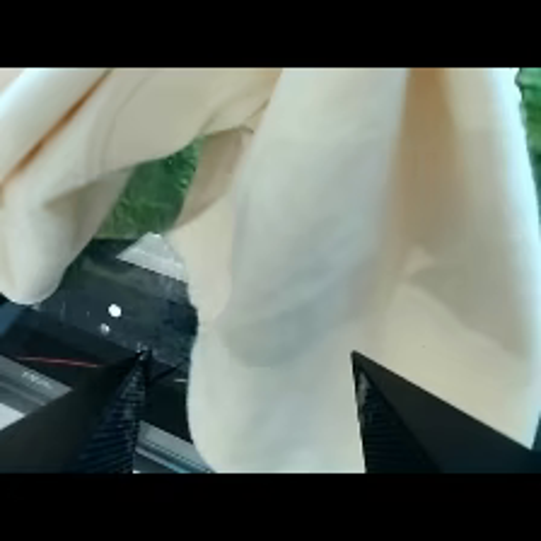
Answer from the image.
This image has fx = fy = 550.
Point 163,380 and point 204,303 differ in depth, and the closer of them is point 204,303.
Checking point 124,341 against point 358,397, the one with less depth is point 358,397.
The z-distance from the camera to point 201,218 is 188 mm.
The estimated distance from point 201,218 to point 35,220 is 67 mm.
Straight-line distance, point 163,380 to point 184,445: 38 mm.
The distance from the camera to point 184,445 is 294 mm.
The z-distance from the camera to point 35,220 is 209 mm.
